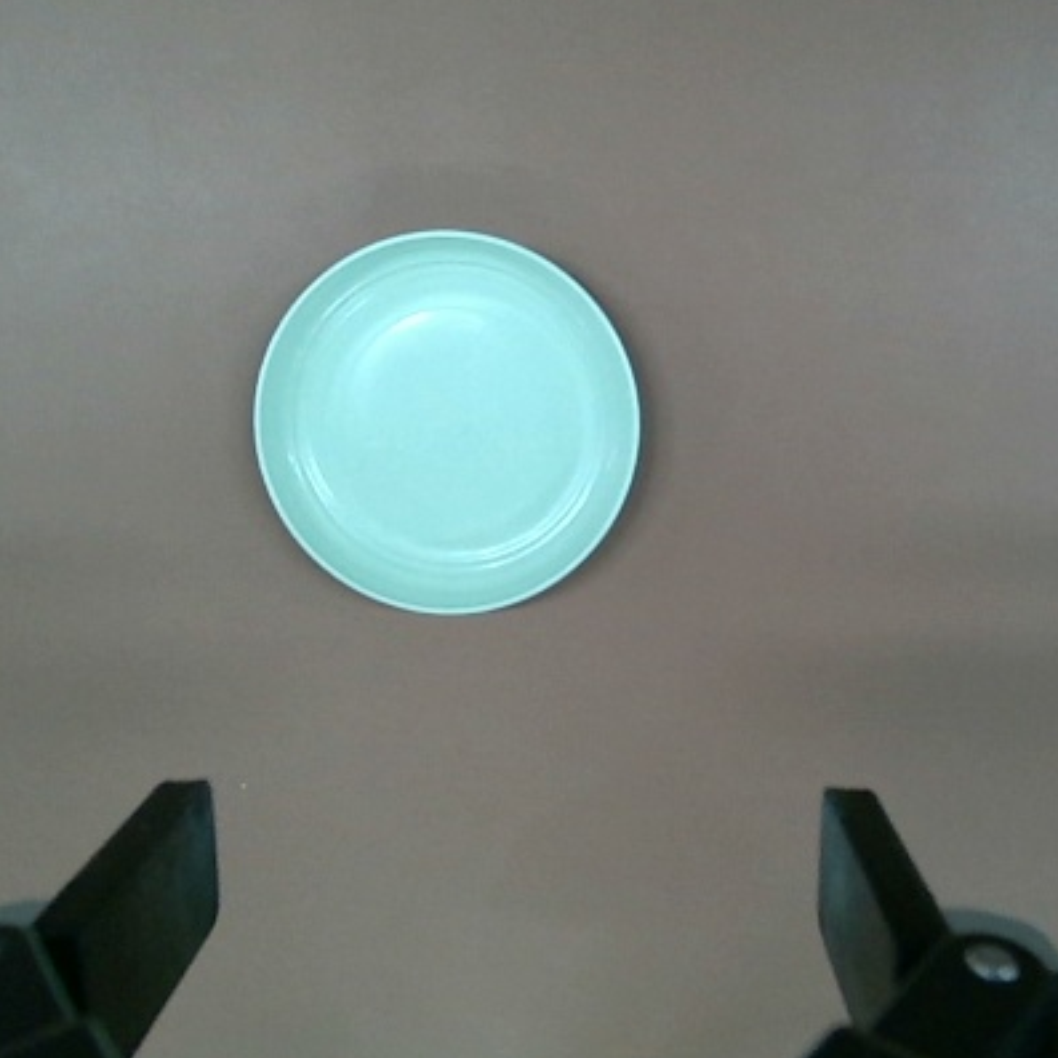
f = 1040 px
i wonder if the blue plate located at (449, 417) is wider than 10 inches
no
